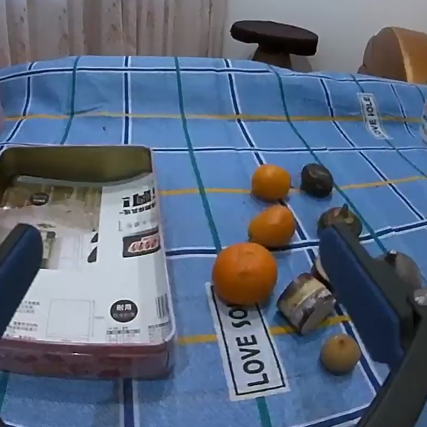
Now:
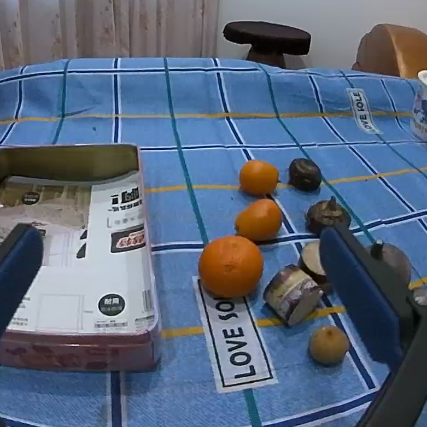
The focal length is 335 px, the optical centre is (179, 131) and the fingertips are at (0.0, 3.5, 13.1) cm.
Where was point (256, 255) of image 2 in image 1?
[270, 262]
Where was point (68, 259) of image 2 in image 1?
[79, 264]
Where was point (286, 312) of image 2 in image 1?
[300, 320]
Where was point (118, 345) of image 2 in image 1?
[132, 354]
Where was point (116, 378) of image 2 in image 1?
[129, 386]
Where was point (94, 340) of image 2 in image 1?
[107, 349]
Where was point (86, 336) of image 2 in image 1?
[98, 344]
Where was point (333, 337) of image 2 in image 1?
[345, 346]
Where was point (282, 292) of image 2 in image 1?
[297, 300]
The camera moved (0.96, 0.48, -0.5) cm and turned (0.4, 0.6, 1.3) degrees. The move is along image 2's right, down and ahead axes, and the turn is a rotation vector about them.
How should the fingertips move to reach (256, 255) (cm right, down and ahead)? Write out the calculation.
Same point in image 1: (270, 262)
Lens distortion: too large to triangulate
Depth ~ 22.1 cm
Right of the camera ~ 5.4 cm
Down from the camera ~ 8.7 cm
Offset = (right, down, depth) - fingertips = (5.4, 8.7, 22.1) - (0.0, 3.5, 13.1) = (5.4, 5.2, 9.0) cm
Between the fingers? no
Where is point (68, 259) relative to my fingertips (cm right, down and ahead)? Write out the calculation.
Same point in image 1: (79, 264)
Lens distortion: too large to triangulate
Depth ~ 24.0 cm
Right of the camera ~ -8.8 cm
Down from the camera ~ 10.1 cm
Offset = (right, down, depth) - fingertips = (-8.8, 10.1, 24.0) - (0.0, 3.5, 13.1) = (-8.8, 6.6, 10.9) cm
Between the fingers? no
